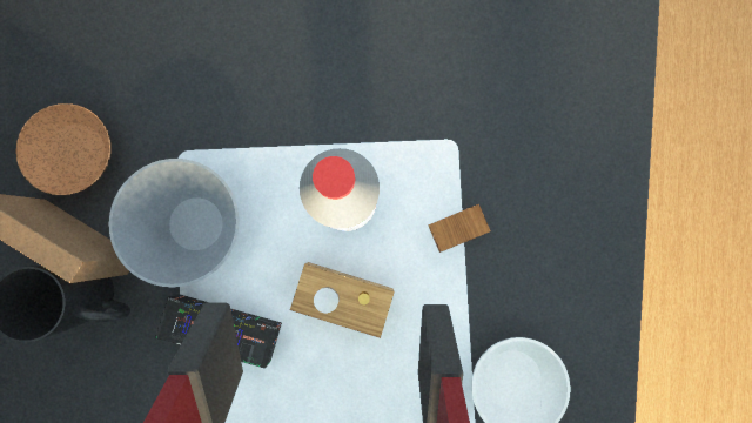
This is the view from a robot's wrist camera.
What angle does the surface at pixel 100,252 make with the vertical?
about 0 deg
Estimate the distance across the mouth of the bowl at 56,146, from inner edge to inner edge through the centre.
about 105 millimetres
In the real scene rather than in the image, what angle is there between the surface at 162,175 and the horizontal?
about 61 deg
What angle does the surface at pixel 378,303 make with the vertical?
about 90 deg
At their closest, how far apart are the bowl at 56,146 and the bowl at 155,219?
about 57 millimetres
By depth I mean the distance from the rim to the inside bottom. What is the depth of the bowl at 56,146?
about 21 millimetres
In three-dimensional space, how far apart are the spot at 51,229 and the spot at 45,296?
about 96 millimetres
